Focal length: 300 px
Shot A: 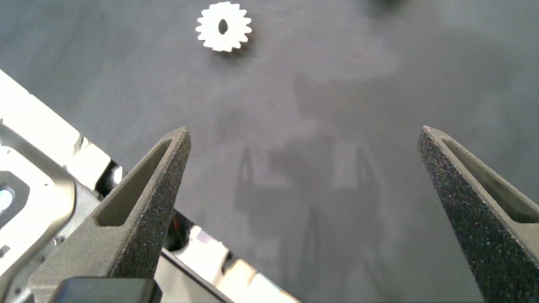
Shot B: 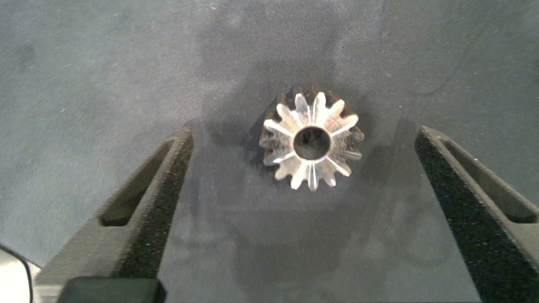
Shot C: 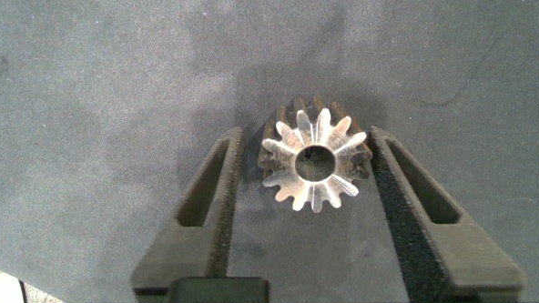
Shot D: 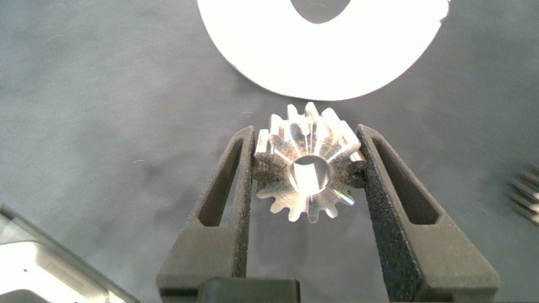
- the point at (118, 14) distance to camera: 18.6 centimetres
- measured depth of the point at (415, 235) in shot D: 7.1 centimetres
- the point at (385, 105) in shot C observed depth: 12.4 centimetres
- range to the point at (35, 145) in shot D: 21.9 centimetres
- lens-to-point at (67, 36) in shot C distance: 11.9 centimetres
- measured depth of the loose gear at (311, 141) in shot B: 12.7 centimetres
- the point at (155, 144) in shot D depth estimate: 21.1 centimetres
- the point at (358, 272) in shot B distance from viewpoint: 17.3 centimetres
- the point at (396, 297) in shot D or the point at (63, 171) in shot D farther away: the point at (63, 171) in shot D
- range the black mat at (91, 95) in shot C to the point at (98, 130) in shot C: 1.6 centimetres
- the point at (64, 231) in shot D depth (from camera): 24.0 centimetres
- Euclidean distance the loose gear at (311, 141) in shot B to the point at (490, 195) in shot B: 6.5 centimetres
